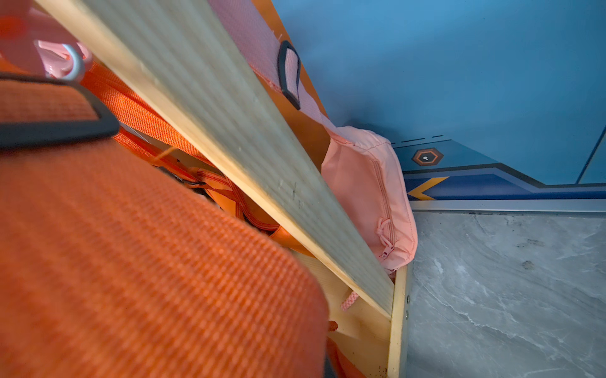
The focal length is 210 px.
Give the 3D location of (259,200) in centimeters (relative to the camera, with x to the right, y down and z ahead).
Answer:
(-2.1, 0.8, 12.4)

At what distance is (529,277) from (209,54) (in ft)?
1.527

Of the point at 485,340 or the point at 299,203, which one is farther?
the point at 485,340

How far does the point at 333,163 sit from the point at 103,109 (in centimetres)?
32.7

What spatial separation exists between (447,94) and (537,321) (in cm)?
30.3

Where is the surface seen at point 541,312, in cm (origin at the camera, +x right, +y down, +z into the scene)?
(32.6, 15.9, 28.3)

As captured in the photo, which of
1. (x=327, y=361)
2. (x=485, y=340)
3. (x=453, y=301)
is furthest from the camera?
(x=453, y=301)

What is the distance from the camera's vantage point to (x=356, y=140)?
288 millimetres

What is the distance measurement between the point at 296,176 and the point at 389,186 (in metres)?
0.207

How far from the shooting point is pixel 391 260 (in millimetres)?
337

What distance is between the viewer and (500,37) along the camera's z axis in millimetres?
223

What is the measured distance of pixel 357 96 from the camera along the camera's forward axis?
1.063 feet

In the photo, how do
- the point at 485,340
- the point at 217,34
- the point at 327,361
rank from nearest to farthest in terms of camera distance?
the point at 327,361 < the point at 217,34 < the point at 485,340

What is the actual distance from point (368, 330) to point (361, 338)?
0.053 ft

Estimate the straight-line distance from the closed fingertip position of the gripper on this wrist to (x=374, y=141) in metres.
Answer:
0.235

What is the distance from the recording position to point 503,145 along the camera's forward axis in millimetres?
314

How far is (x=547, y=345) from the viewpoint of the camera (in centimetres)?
26.6

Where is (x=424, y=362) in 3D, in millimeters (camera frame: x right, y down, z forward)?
(189, 244, 312)

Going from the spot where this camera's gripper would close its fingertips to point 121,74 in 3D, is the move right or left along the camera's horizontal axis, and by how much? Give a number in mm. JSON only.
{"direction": "left", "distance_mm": 62}

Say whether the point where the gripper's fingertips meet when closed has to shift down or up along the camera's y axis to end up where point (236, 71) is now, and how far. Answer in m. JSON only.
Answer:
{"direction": "up", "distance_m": 0.102}

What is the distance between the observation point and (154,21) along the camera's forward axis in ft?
0.246

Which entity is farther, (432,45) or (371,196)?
(371,196)

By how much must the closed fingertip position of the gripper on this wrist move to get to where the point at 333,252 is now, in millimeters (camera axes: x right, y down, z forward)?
(31, 4, 86)

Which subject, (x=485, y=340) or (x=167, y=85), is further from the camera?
(x=485, y=340)

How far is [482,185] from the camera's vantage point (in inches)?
15.11

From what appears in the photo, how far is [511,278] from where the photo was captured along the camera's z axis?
1.030 ft

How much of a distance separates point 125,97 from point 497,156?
0.489m
